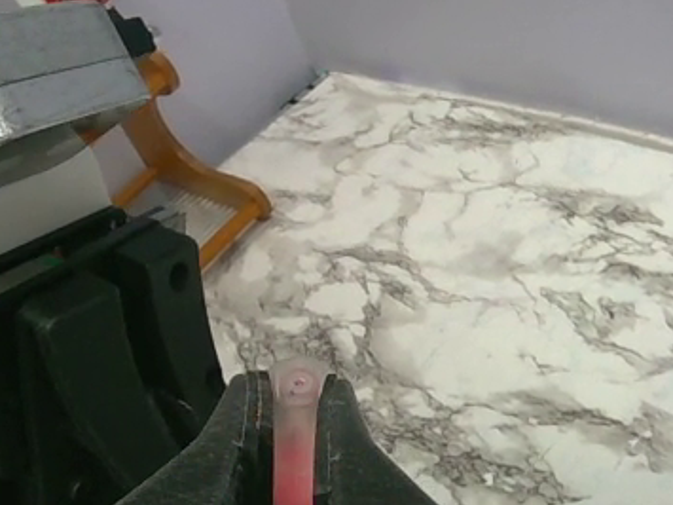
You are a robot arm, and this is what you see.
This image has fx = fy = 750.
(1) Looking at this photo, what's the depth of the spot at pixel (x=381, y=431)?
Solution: around 0.492 meters
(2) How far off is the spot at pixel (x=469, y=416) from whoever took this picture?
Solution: around 0.478 meters
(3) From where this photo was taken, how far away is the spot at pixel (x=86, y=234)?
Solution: around 0.187 meters
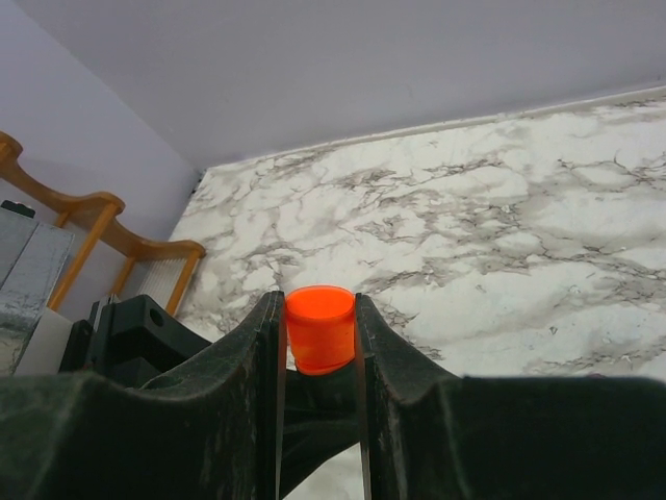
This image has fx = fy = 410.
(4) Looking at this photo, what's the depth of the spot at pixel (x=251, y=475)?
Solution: around 0.082 meters
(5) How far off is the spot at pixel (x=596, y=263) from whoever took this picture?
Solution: around 0.383 meters
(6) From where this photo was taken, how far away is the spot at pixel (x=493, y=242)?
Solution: around 0.446 meters
